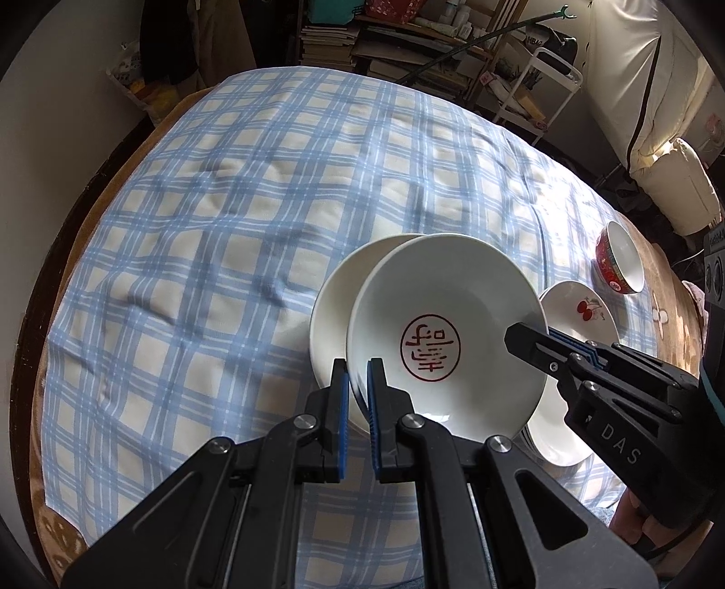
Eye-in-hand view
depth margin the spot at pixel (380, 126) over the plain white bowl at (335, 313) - 15.2 cm
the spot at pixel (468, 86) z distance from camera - 76.8 cm
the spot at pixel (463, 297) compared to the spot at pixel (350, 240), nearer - The spot at pixel (463, 297)
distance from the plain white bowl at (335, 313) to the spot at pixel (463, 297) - 7.6 cm
